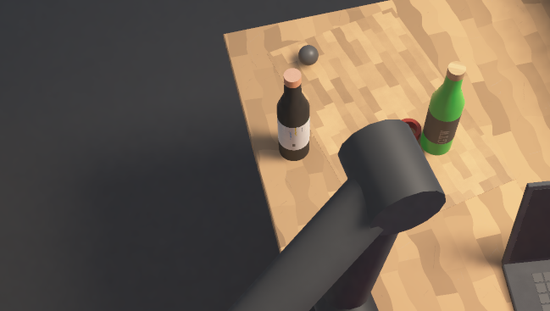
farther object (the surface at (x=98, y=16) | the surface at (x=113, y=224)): surface at (x=98, y=16)
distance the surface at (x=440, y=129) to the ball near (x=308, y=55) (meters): 0.3
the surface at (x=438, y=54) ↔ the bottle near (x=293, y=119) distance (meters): 0.4
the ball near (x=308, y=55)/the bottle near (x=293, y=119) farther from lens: ball
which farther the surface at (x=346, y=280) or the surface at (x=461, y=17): surface at (x=461, y=17)
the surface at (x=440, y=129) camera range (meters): 1.3
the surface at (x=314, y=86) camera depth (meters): 1.5
